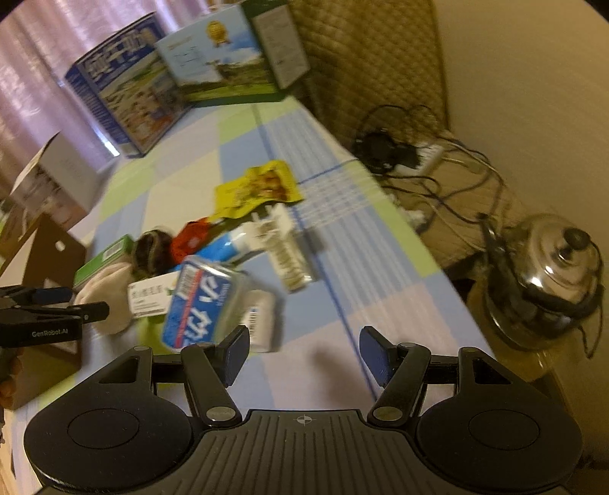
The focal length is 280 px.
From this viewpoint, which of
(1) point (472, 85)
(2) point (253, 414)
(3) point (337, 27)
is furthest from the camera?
(1) point (472, 85)

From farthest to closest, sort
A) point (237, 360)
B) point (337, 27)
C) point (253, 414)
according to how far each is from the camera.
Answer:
point (337, 27), point (237, 360), point (253, 414)

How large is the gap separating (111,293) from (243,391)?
17.8 cm

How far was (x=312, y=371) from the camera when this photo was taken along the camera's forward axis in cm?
20.5

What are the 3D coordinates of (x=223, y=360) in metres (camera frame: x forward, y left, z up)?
(0.096, 0.029, -0.035)

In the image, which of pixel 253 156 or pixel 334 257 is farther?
pixel 253 156

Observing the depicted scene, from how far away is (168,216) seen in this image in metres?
0.365

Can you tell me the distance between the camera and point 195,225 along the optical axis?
0.982ft

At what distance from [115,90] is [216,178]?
1.081 ft

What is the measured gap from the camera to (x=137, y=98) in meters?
0.438

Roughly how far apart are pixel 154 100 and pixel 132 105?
58mm

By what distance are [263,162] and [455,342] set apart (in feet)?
1.004

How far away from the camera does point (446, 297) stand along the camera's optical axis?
20.2cm

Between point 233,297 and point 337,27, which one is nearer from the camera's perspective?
point 233,297

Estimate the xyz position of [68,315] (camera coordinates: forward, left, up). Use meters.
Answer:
(0.178, 0.200, -0.044)

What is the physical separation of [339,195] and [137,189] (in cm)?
37.9

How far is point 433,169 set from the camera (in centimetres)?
66.2

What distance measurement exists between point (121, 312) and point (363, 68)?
2.267 ft

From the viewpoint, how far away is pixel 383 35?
0.501m

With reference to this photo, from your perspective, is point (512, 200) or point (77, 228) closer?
point (77, 228)

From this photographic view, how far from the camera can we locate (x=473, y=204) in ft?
1.905

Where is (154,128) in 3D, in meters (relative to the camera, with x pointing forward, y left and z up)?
(0.504, 0.322, 0.291)

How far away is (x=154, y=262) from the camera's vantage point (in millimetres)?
281
